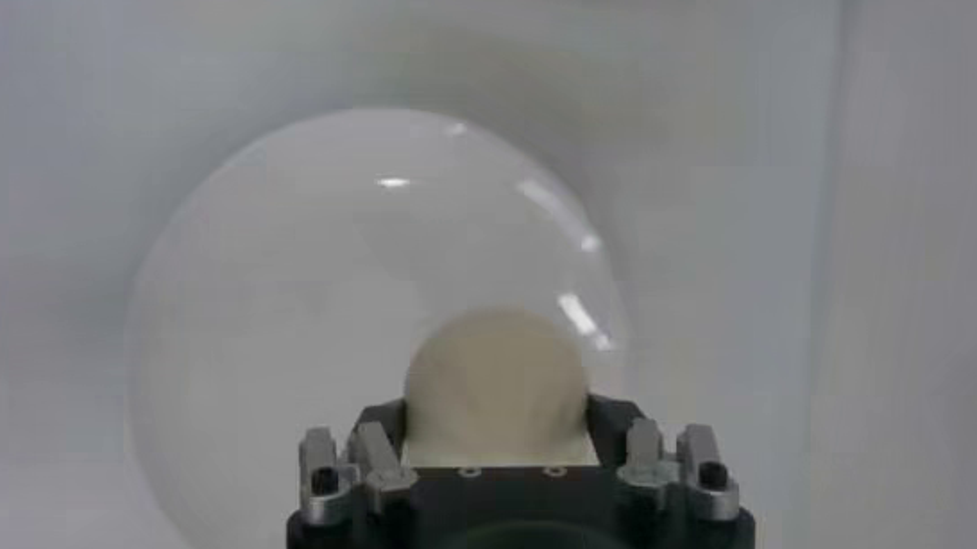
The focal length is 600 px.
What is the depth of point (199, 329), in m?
0.35
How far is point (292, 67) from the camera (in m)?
0.37
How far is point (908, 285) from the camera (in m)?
0.43
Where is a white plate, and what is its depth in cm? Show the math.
Position in the image: (382, 224)
Edges: (133, 445), (567, 192)
Span in pixels = sqrt((567 - 133)**2 + (445 - 192)**2) = 502 px
Real span ~ 30.5 cm
Distance from the camera = focal length * real span / span in pixels = 600 * 30.5 / 502 = 36.5 cm
